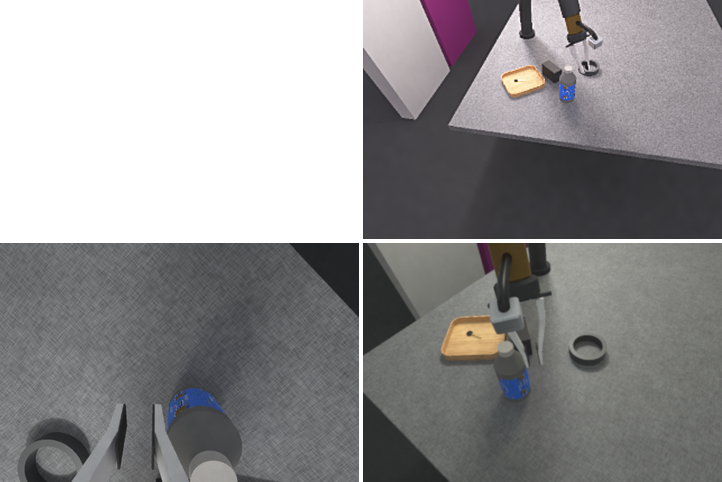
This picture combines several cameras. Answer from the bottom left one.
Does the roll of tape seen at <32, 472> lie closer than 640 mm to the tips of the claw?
Yep.
